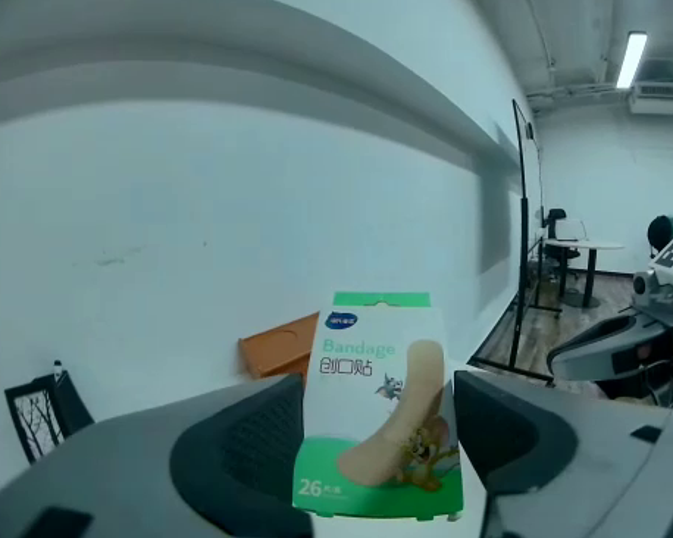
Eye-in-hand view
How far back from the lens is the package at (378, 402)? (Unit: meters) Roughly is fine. 0.09 meters.
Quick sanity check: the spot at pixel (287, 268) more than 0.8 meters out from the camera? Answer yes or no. No.
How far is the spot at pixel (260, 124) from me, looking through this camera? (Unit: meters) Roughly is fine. 0.50 meters.
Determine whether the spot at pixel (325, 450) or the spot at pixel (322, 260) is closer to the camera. The spot at pixel (325, 450).
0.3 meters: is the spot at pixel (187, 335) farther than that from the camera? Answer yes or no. Yes.
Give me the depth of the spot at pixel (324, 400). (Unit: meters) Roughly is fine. 0.09 meters.
